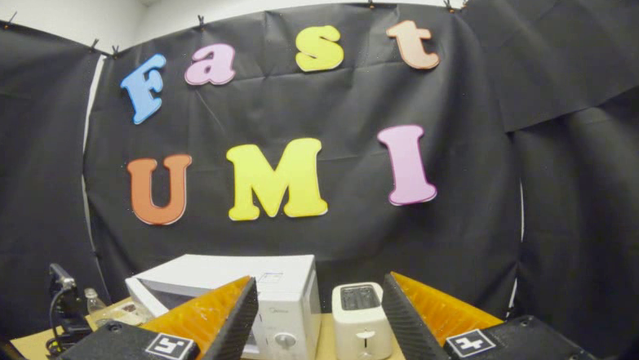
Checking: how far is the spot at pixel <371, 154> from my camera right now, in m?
Approximately 0.869 metres

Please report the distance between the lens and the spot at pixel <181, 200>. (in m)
Approximately 0.887 metres

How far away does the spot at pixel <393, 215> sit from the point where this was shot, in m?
Approximately 0.836 metres

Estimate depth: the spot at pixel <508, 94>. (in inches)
Approximately 29.3 inches

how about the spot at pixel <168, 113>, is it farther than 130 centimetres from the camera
No

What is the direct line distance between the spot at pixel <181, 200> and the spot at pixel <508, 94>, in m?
Approximately 1.328 metres

